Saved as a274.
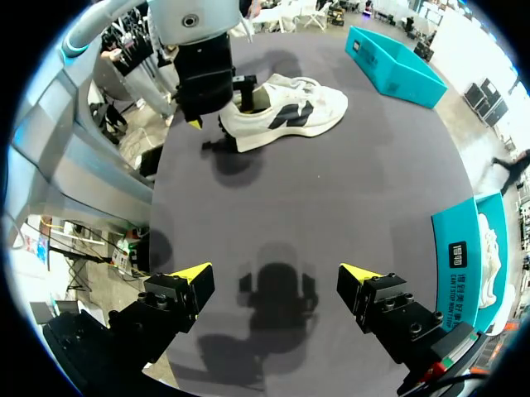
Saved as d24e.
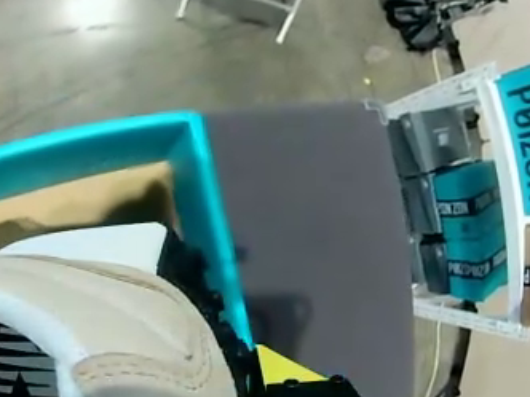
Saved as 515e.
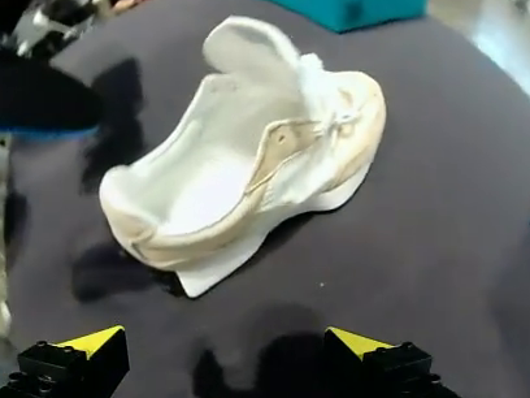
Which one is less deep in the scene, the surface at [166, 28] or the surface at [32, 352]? The surface at [32, 352].
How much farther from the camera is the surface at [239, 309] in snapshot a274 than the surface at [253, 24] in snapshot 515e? 14 centimeters.
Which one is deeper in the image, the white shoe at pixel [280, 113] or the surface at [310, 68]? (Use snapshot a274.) The surface at [310, 68].
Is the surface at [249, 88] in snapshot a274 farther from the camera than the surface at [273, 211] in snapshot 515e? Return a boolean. True
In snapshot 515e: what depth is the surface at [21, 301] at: 23 centimeters.
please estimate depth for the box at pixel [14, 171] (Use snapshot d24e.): 20 centimeters.
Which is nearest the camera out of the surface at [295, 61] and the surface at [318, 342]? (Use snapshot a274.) The surface at [318, 342].
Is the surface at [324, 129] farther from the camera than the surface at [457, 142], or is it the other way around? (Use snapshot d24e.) The surface at [457, 142].
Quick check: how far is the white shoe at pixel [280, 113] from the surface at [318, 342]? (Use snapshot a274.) 43 centimeters.
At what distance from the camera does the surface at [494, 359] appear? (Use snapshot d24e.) 136 centimeters.
